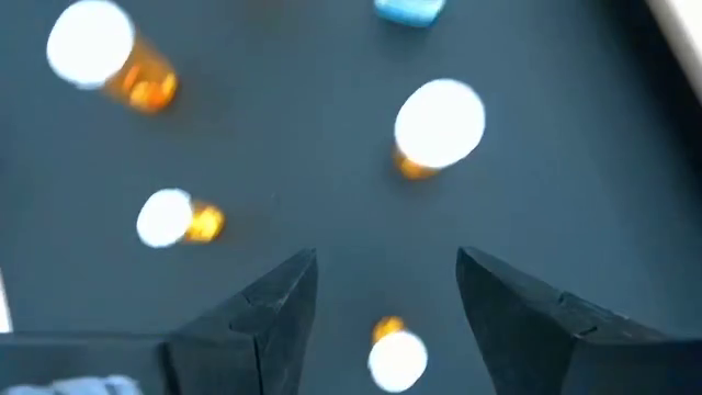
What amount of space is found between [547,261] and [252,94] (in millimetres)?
249

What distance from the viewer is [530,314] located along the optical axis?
0.227 feet

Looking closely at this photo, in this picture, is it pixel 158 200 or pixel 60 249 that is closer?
pixel 158 200

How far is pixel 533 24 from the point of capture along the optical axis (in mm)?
272

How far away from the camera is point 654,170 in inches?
10.04

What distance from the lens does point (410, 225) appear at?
256 mm

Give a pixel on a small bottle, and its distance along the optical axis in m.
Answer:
(397, 357), 0.187 m

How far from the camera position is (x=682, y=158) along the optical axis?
25.5 centimetres

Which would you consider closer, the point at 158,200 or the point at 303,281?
the point at 303,281

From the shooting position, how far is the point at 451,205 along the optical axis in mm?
257

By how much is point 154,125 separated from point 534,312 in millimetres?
289

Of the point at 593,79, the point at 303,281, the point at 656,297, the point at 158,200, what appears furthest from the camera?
the point at 593,79

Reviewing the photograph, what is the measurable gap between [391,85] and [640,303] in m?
0.234

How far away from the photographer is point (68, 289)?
10.16 inches

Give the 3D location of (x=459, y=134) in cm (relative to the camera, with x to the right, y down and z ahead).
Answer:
(5.9, -3.6, 19.6)

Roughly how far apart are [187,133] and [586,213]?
11.84 inches

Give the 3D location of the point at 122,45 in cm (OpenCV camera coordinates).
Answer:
(-13.8, -9.2, 21.1)

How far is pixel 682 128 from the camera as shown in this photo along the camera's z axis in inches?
10.16
